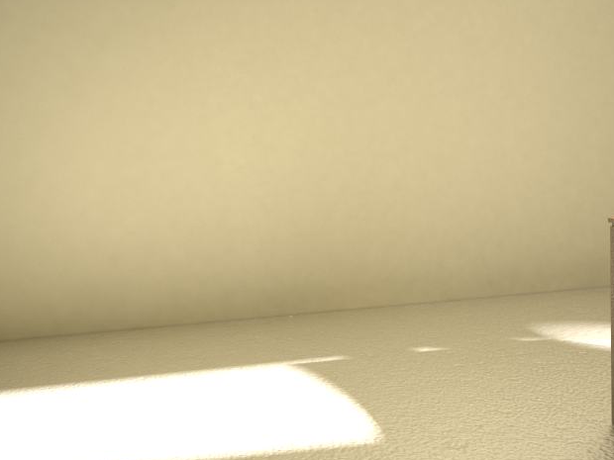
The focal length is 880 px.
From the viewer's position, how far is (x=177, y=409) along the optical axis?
12.7ft

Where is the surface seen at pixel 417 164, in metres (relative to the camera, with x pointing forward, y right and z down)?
(5.85, 0.73, -0.43)

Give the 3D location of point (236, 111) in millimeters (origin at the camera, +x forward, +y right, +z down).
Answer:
(5627, -452, -754)

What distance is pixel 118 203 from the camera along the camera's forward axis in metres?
5.56

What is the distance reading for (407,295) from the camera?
593 centimetres

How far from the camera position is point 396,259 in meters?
5.89

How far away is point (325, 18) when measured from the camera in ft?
18.6

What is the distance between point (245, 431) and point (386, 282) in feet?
8.40

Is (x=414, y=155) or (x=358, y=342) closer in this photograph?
(x=358, y=342)

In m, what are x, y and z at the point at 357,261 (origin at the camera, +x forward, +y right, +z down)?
(5.85, 0.33, 0.21)

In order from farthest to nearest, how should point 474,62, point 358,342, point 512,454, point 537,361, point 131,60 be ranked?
point 474,62, point 131,60, point 358,342, point 537,361, point 512,454

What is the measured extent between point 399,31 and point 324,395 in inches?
109

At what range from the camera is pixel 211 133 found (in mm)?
5614

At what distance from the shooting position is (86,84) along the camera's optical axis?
546 cm

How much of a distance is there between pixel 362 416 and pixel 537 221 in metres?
2.89

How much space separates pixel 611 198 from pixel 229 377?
317cm

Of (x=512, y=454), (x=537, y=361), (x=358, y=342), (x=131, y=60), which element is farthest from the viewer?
(x=131, y=60)

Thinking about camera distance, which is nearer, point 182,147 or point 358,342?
point 358,342

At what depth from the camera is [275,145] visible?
224 inches

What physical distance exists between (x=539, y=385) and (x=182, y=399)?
1.61 meters

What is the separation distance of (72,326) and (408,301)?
2.22 metres

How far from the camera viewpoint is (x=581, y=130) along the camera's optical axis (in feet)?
19.7

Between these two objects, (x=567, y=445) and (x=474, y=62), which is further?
(x=474, y=62)
